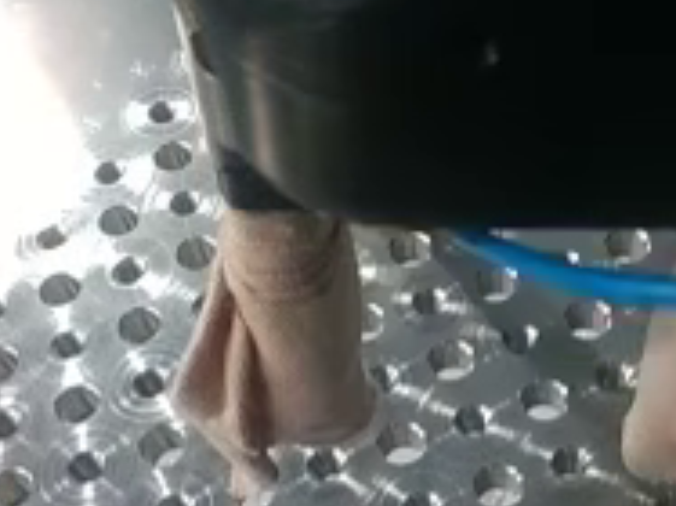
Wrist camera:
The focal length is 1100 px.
the spot at pixel (81, 186)/the spot at pixel (128, 410) closer to camera	The spot at pixel (128, 410).
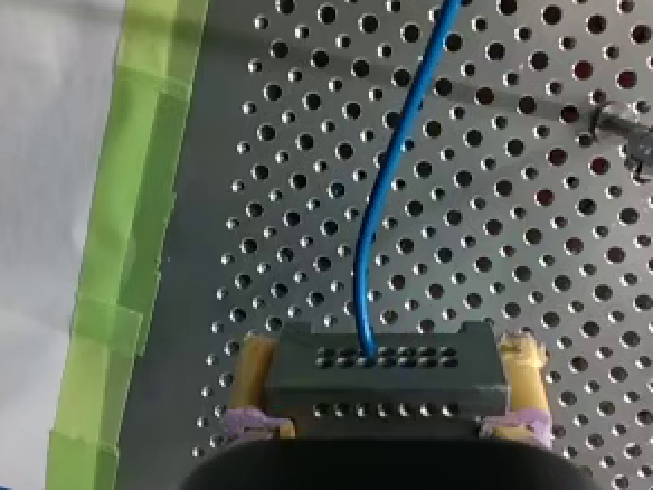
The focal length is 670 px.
the spot at pixel (142, 350)/the table at (629, 368) closer to camera	The table at (629, 368).
